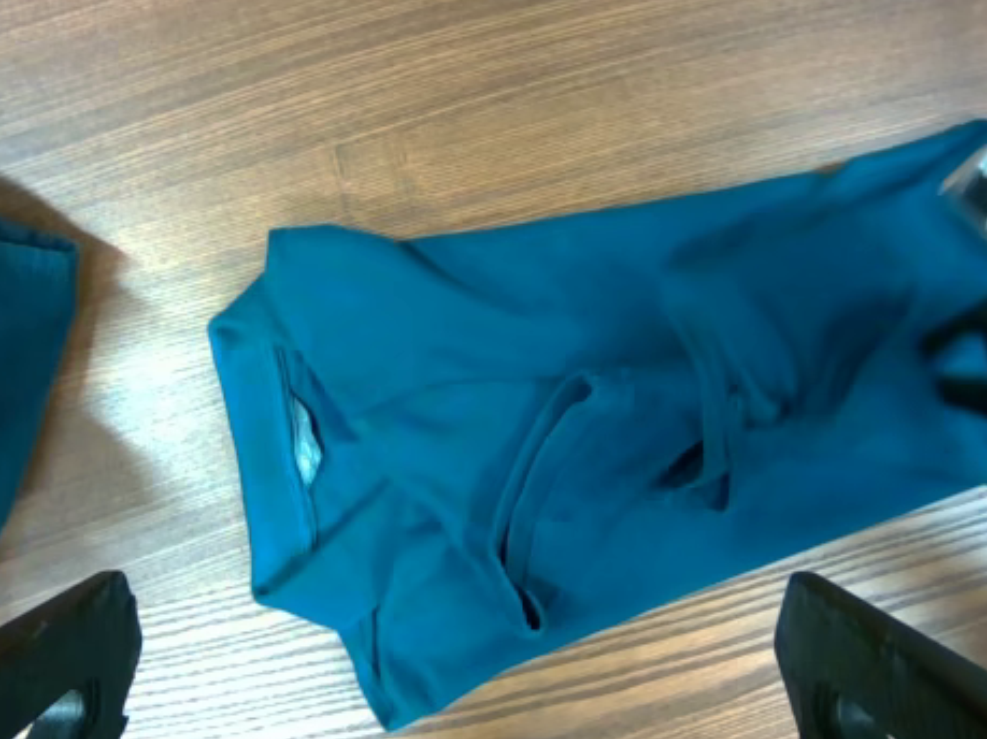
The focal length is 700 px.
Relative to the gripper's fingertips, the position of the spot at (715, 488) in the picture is higher.
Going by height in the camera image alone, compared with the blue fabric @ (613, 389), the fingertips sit lower.
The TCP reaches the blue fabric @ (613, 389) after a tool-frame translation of 3.2 inches to the right, 4.2 inches down and 10.2 inches forward.
